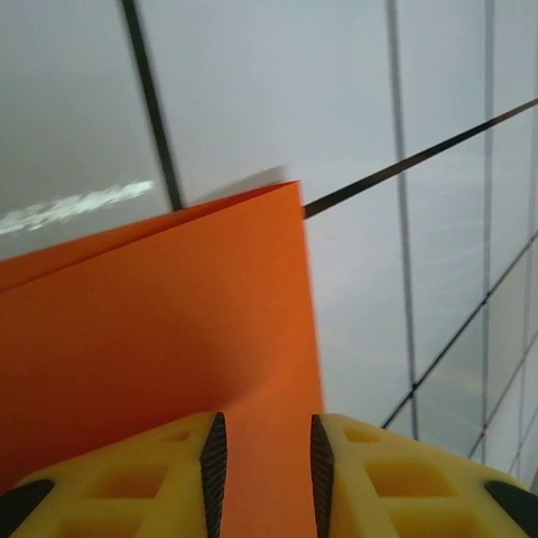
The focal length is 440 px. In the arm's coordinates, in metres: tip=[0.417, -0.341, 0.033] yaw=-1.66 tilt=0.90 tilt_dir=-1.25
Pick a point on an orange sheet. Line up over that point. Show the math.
Orange sheet: at (52, 353)
Where the gripper would land: (225, 414)
Error right in the image ≈ -0.037 m
Error up in the image ≈ 0.024 m
Image right, in the arm's axes = (cos(yaw), sin(yaw)) = (cos(-1.66), sin(-1.66)) = (-0.089, -0.996)
Image up, in the arm's axes = (-sin(yaw), cos(yaw)) = (0.996, -0.089)
Move = error right × image right + error up × image up = -0.037 × (-0.089, -0.996) + 0.024 × (0.996, -0.089) = (0.027, 0.035) m
Goal = tip + move = (0.417, -0.341) + (0.027, 0.035) = (0.444, -0.306) m
Distance to move = √(0.027² + 0.035²) = 0.044 m
Lined up already (within 0.02 m)? 0.044 ≥ 0.02, so no
